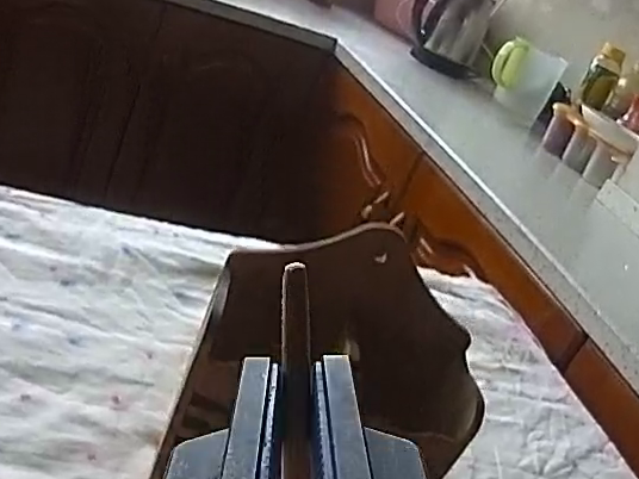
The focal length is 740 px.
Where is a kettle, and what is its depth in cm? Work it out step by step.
Position in the image: (452, 7)
Edges: (413, 9), (484, 31)
Size in the image = sqrt((484 - 413)**2 + (31 - 9)**2) = 74 px
Actual size ~ 17.6 cm
Depth = focal length * actual size / size in the image = 740 * 17.6 / 74 = 176.0 cm
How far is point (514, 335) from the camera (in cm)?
74.3
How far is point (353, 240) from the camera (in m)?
0.39
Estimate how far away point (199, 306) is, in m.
0.59
